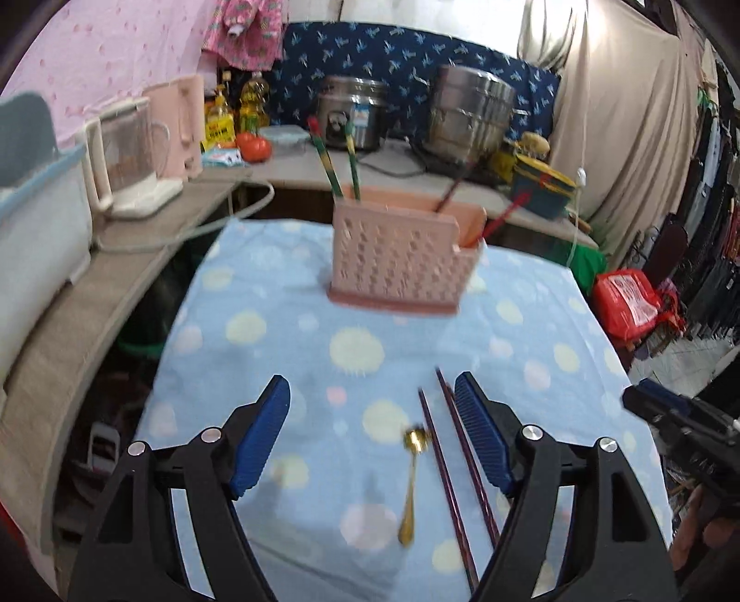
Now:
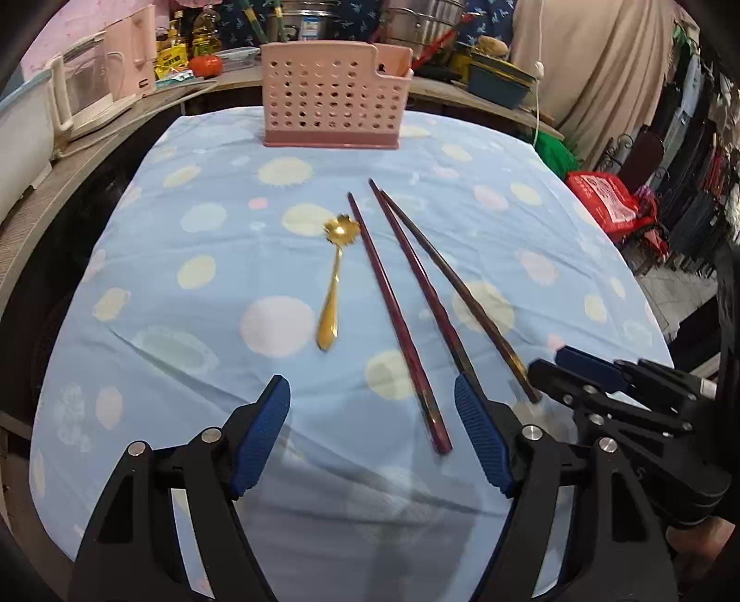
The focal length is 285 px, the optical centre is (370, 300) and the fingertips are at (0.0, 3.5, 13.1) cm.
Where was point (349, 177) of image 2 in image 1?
[418, 363]
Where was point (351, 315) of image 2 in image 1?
[423, 516]
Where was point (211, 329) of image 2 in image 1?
[314, 528]
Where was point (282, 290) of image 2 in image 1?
[369, 497]
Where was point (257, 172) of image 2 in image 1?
[328, 346]
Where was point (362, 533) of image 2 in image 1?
out of view
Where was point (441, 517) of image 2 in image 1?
out of view
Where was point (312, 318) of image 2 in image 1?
[396, 520]
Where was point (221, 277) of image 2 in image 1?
[314, 481]
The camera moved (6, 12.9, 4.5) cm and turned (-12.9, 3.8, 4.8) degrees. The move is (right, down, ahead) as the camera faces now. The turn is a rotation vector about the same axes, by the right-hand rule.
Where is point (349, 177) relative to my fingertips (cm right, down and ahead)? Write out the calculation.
Match in image 1: (418, 363)
Lens distortion: too large to triangulate
Depth by eye ≈ 29.0 cm
Right of the camera ≈ -2.3 cm
Down from the camera ≈ -13.4 cm
Offset = (right, down, depth) - fingertips = (-2.3, -13.4, 29.0) - (0.0, 3.5, 13.1) = (-2.3, -16.9, 15.9) cm
Between the fingers? no
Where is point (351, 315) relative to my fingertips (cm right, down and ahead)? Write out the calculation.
Match in image 1: (423, 516)
Lens distortion: too large to triangulate
Depth by eye ≈ 19.1 cm
Right of the camera = (x - centre x) × depth / focal length = (351 - 370) × 19.1 / 285 = -1.3 cm
Down from the camera = (y - centre y) × depth / focal length = (315 - 300) × 19.1 / 285 = 1.0 cm
Offset = (right, down, depth) - fingertips = (-1.3, 1.0, 19.1) - (0.0, 3.5, 13.1) = (-1.3, -2.5, 6.0) cm
Between the fingers? no
